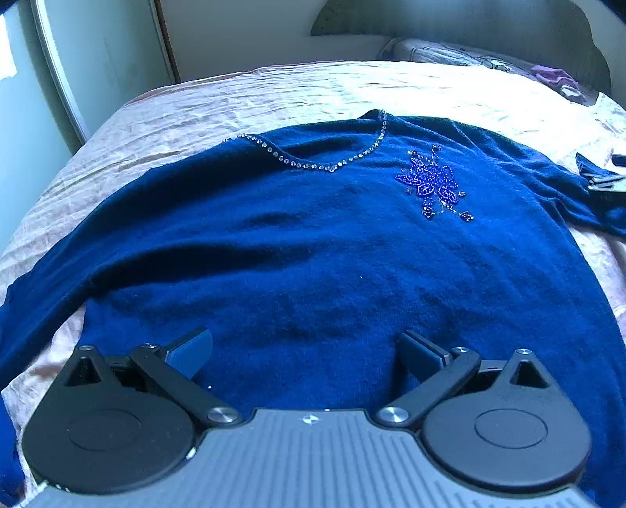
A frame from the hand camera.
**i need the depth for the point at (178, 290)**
0.184 metres

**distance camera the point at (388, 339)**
0.150 metres

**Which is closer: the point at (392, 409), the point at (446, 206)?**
the point at (392, 409)

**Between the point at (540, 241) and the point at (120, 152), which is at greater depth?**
the point at (120, 152)

